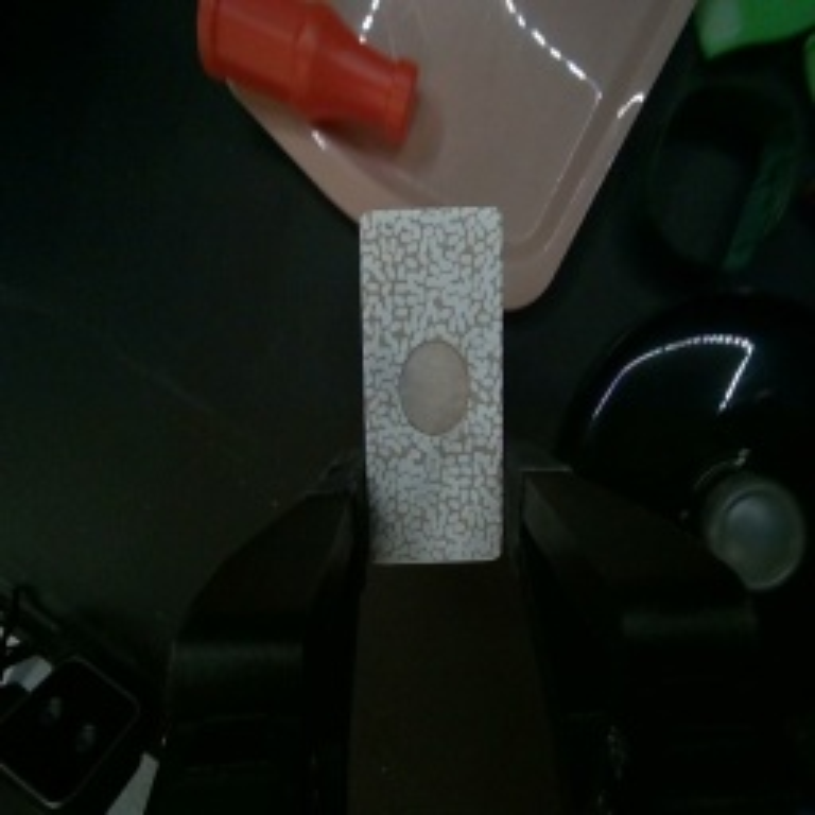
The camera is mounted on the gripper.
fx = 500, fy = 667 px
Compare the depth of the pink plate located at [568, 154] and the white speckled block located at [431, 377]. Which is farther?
pink plate

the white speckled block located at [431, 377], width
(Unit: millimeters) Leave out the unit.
34

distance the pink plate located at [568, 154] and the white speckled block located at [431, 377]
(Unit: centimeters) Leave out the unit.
9.6

